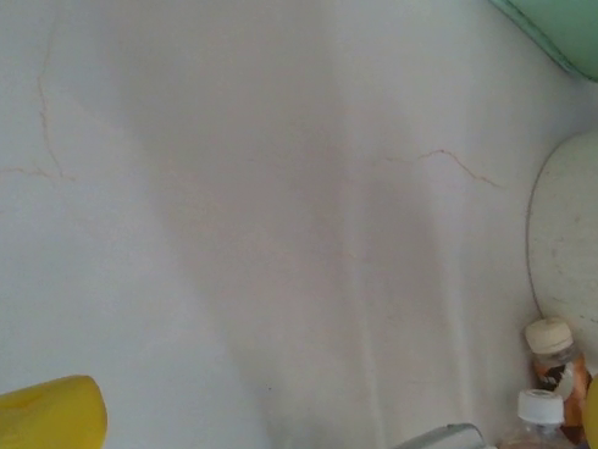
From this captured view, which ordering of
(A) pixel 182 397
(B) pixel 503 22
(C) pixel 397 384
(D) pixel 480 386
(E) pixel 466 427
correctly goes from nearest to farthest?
(E) pixel 466 427 → (A) pixel 182 397 → (C) pixel 397 384 → (D) pixel 480 386 → (B) pixel 503 22

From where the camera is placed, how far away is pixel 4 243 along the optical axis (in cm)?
22.6

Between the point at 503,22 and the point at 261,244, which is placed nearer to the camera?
the point at 261,244

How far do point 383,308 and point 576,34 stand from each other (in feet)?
0.896

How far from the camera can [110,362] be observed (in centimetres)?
24.2

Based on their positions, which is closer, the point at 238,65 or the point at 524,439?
the point at 238,65

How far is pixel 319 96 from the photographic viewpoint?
303mm

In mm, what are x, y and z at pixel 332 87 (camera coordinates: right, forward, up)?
(22, 309, 89)

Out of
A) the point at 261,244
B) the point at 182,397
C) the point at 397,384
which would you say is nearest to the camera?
the point at 182,397

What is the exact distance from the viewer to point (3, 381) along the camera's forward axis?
0.222 m

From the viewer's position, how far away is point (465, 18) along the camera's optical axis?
14.44 inches

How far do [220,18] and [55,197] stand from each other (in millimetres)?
133

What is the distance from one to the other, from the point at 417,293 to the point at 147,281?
7.03 inches

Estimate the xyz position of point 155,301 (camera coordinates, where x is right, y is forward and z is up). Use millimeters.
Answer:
(-73, 253, -40)

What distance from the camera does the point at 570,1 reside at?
34.0 centimetres

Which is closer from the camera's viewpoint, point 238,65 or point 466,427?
point 466,427

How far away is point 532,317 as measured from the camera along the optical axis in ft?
1.246

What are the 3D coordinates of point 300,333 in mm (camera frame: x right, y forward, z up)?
(1, 287, -65)

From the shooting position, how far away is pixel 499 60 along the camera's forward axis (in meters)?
0.381

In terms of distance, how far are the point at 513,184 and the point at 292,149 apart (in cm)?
19.9

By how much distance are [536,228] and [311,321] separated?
20.8 cm

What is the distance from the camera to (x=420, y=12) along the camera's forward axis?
0.346 metres

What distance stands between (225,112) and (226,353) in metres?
0.134
